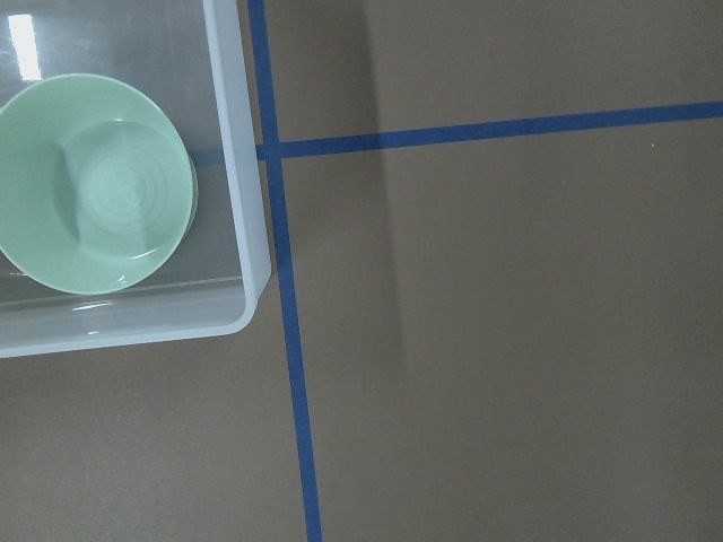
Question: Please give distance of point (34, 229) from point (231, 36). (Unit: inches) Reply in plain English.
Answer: The vector from point (34, 229) to point (231, 36) has a length of 6.5 inches.

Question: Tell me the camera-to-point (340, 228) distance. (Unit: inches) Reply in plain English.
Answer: Seen from the camera, point (340, 228) lies at a depth of 13.2 inches.

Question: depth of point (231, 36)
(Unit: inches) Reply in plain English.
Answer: The camera sees point (231, 36) at a depth of 10.8 inches.

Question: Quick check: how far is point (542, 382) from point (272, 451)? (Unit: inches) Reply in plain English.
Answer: The distance separating point (542, 382) and point (272, 451) is roughly 7.3 inches.

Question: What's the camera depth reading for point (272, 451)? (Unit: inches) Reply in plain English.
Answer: From the lens, point (272, 451) is about 13.8 inches away.

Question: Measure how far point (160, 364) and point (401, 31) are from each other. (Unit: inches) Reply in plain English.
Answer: The Euclidean distance from point (160, 364) to point (401, 31) measures 10.3 inches.

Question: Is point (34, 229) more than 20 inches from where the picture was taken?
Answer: Nope.

